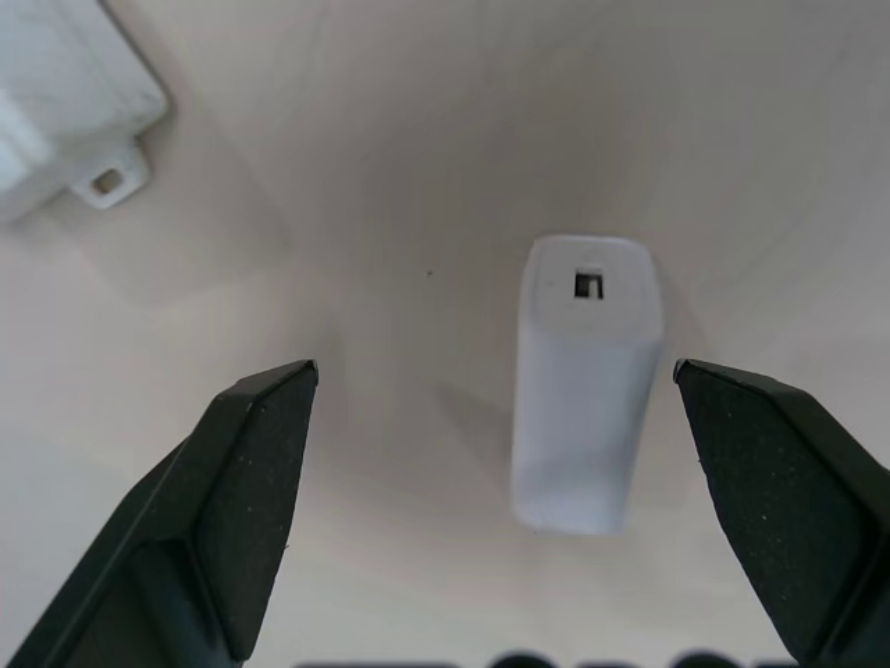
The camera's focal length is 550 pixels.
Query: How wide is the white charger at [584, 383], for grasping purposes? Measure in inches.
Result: 1
